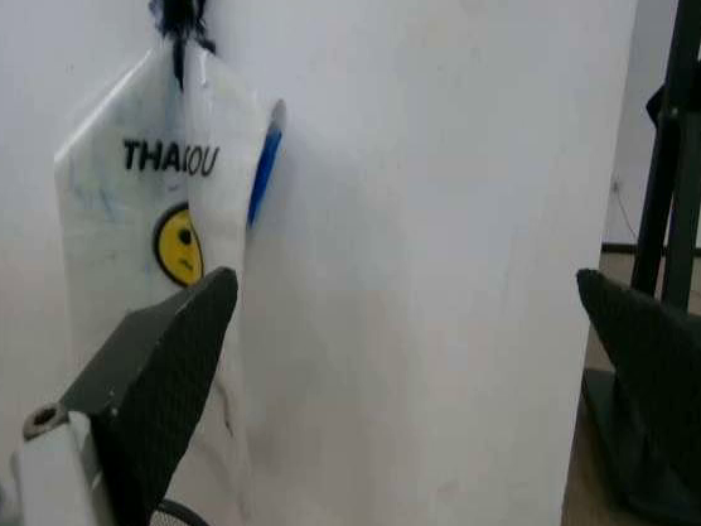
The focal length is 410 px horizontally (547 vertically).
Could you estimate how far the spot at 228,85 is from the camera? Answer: 41.8 cm.
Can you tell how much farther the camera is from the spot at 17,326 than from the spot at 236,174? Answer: 12.1 cm.
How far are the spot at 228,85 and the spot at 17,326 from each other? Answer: 35.5 cm.
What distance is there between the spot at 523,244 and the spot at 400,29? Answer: 24.3 cm.
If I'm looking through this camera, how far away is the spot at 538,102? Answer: 47.5 cm.
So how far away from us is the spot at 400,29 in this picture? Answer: 45.8 cm.
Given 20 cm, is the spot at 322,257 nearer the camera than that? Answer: Nope.
